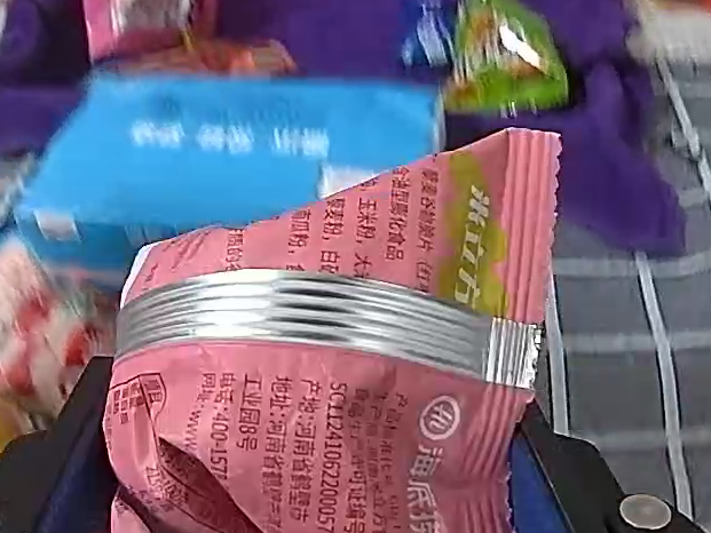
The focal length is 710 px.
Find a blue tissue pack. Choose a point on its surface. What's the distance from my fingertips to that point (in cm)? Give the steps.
Where the fingertips would meet: pixel (308, 387), depth: about 12.9 cm
Blue tissue pack: pixel (158, 154), depth: about 26.3 cm
Ahead = object depth - fingertip depth = 26.3 - 12.9 = 13.4 cm
Right of the fingertips: about -5.5 cm
Down from the fingertips: about -5.1 cm
Distance = sqrt(ahead^2 + right^2 + down^2) = sqrt(13.4^2 + (-5.5)^2 + (-5.1)^2) = 15.4 cm
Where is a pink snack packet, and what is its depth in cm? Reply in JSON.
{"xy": [330, 418], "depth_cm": 8.0}
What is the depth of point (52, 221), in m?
0.25
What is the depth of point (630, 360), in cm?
23.9
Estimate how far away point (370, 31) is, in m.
0.41
